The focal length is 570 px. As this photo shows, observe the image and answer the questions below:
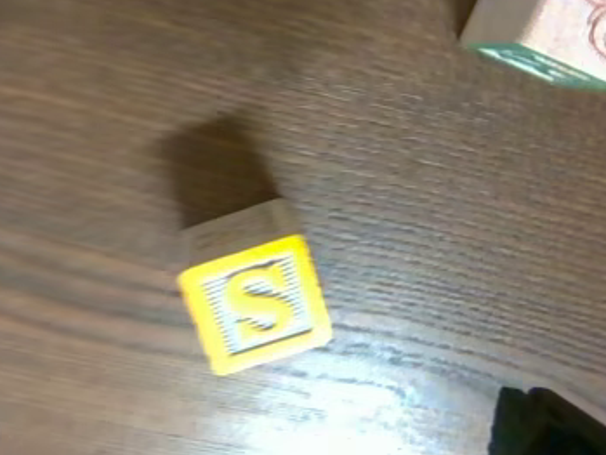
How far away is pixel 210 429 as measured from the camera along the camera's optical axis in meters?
0.18

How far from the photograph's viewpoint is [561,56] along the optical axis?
131mm

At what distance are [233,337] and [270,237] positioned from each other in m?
0.03

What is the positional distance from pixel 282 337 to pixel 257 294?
14 mm

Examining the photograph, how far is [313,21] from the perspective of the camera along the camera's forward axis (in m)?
0.15

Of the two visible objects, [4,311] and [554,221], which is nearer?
[4,311]

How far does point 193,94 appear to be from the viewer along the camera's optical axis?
149 mm

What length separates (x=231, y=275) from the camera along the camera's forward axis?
134mm

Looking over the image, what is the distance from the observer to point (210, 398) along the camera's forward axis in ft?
0.59

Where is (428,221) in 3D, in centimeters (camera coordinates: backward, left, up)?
(-17.2, -3.5, 0.2)

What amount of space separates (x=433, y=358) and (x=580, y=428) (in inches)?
4.26

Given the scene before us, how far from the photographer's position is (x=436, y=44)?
6.16 inches

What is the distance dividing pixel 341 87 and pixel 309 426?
10.8 centimetres

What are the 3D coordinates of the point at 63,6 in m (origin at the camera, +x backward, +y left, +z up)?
(-0.136, 0.061, 0.057)

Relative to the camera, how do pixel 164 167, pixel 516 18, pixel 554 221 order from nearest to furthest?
pixel 516 18 < pixel 164 167 < pixel 554 221

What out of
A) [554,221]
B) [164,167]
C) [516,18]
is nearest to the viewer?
[516,18]

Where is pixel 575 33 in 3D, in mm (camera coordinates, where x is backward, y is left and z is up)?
(-130, -57, 42)

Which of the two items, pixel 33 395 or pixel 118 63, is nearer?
pixel 118 63

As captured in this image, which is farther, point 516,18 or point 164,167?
point 164,167

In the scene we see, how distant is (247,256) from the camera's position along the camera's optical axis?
0.13 meters

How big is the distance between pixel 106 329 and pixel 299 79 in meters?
0.09

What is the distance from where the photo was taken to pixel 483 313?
18.5 cm

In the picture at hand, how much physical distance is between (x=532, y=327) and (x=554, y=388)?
2.5 centimetres
